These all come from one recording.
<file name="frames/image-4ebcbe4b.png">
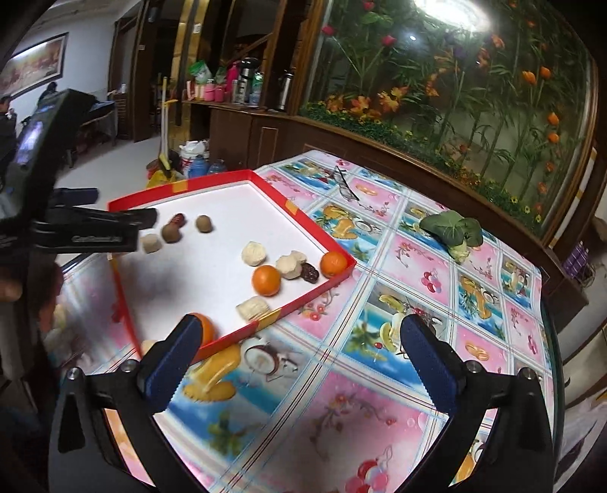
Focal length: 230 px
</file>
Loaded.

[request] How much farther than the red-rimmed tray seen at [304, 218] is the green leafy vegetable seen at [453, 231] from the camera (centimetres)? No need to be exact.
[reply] 5 cm
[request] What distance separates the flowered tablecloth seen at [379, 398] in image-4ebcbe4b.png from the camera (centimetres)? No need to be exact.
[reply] 18 cm
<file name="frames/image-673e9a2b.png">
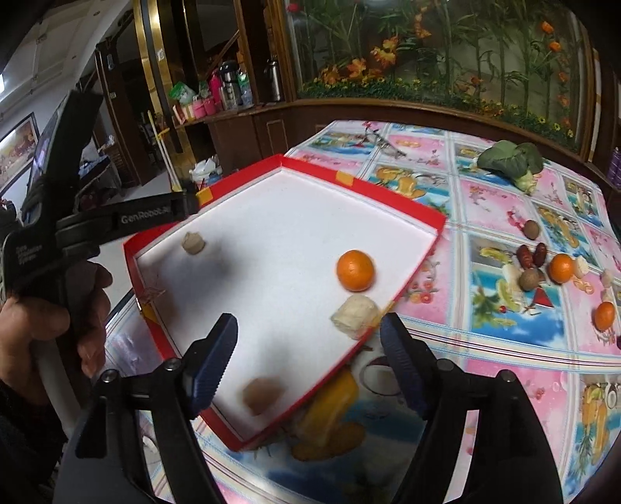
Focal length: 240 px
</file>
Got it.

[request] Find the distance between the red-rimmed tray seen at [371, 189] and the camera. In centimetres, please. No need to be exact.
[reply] 25 cm
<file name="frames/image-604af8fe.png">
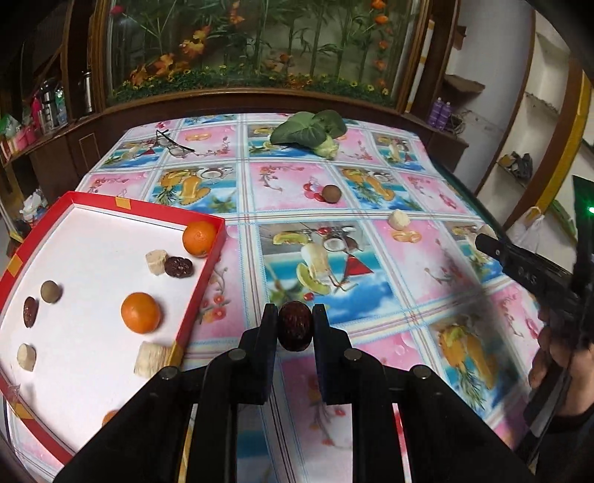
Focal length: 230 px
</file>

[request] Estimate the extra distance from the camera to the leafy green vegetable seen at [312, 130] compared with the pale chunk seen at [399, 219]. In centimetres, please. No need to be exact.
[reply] 9 cm
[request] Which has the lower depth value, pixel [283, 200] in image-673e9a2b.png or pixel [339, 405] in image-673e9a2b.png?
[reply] Pixel [339, 405] in image-673e9a2b.png
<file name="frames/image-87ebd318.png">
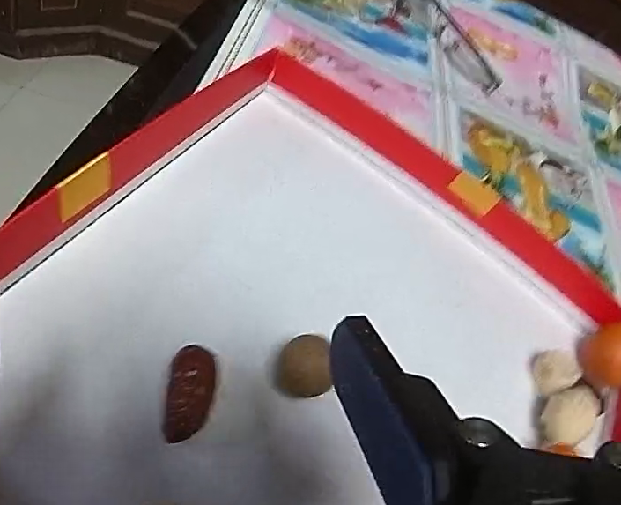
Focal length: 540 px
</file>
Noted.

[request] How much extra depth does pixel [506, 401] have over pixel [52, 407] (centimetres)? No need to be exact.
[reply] 7 cm
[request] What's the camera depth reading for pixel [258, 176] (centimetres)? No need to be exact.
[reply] 23 cm
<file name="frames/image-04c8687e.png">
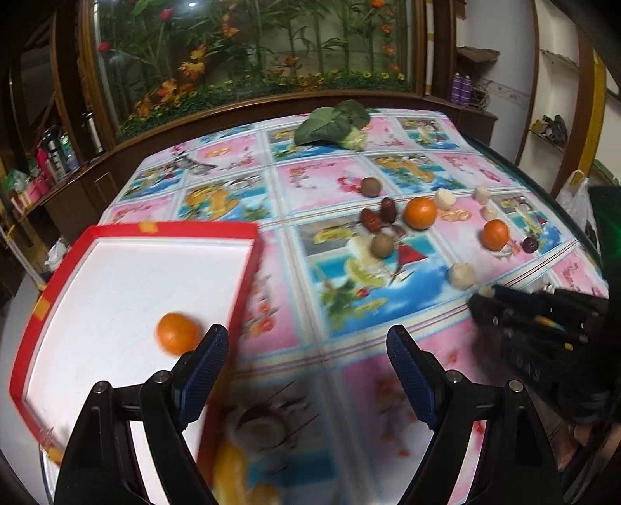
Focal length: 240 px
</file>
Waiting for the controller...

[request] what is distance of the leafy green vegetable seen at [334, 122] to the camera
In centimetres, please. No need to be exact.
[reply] 34 cm
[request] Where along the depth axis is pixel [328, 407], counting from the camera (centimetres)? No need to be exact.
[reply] 12 cm
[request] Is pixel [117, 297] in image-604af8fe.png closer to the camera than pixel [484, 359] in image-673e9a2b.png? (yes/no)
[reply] No
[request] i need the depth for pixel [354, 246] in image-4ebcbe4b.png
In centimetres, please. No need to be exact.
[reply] 34 cm
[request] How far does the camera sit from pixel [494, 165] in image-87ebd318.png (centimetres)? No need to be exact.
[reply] 33 cm
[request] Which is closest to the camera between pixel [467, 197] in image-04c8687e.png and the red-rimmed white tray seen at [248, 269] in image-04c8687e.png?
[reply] The red-rimmed white tray seen at [248, 269] in image-04c8687e.png
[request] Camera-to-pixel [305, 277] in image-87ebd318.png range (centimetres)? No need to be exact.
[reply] 21 cm
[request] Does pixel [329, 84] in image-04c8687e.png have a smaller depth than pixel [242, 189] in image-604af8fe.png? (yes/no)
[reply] No
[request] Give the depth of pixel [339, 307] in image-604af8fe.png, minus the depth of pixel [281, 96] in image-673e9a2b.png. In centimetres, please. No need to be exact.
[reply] -103 cm
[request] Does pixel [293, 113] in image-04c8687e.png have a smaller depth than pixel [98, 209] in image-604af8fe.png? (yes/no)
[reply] No
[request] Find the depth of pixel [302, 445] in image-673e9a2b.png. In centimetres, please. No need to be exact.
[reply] 11 cm
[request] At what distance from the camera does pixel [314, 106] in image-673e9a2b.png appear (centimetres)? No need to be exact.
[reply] 111 cm
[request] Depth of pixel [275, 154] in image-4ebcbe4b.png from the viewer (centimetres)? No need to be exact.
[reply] 142 cm
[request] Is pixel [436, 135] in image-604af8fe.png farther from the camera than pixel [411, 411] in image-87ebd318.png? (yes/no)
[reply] Yes
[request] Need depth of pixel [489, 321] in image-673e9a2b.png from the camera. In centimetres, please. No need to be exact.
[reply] 14 cm
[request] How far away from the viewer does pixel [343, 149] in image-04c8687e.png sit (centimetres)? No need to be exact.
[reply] 36 cm
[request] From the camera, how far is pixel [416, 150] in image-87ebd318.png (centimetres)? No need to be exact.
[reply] 25 cm
